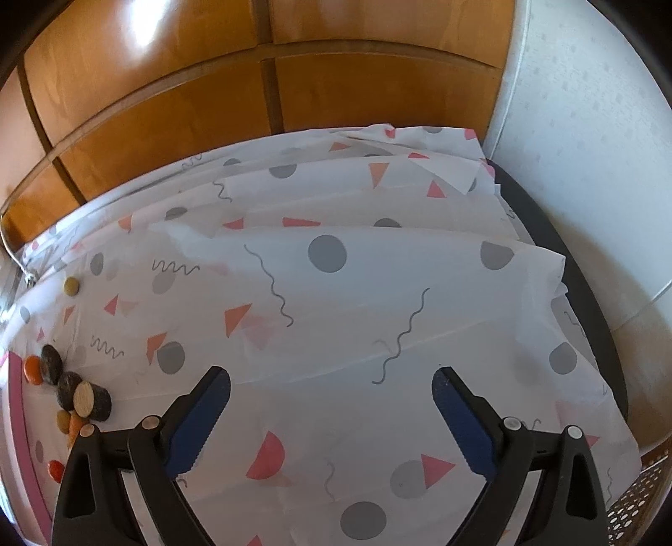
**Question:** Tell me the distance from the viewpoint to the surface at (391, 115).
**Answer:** 322 millimetres

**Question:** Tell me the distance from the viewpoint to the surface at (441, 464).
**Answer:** 142 millimetres

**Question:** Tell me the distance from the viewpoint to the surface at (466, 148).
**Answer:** 258 millimetres

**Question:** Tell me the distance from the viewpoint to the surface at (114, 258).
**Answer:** 242 millimetres

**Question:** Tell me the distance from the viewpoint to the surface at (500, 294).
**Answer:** 178 millimetres

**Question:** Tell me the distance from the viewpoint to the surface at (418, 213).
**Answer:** 259 millimetres

